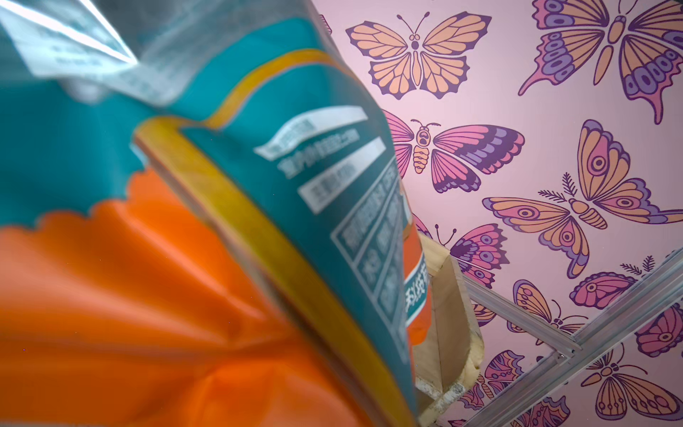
what depth is the spot at pixel (522, 61) at
(A) 44.1cm
(B) 93.7cm
(A) 44.1cm
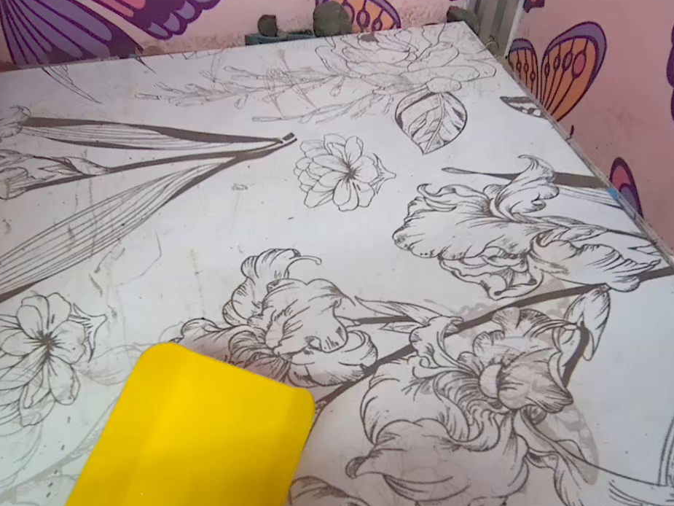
what depth is the spot at pixel (138, 472) at
(A) 9.2cm
(B) 15.7cm
(C) 26.6cm
(B) 15.7cm
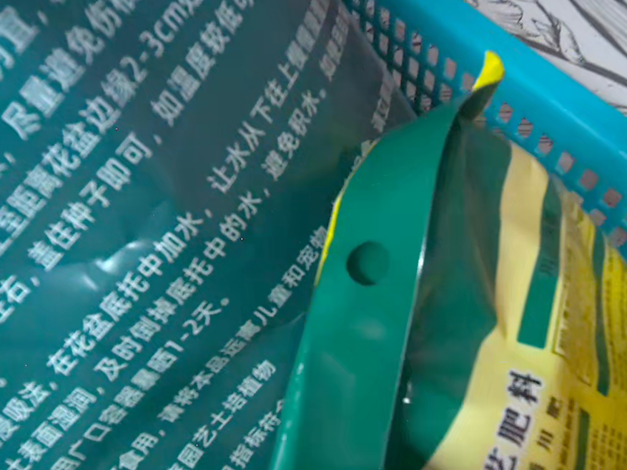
what depth is the spot at pixel (585, 409) at
(A) 36.2cm
(B) 10.1cm
(C) 19.1cm
(B) 10.1cm
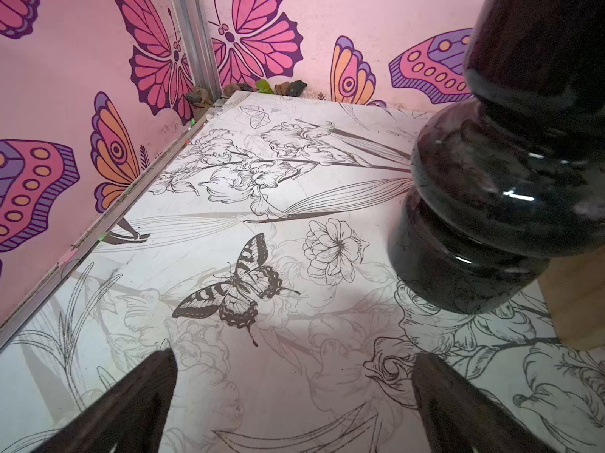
what depth is the spot at pixel (215, 362) at
(A) 7.5cm
(B) 16.3cm
(B) 16.3cm
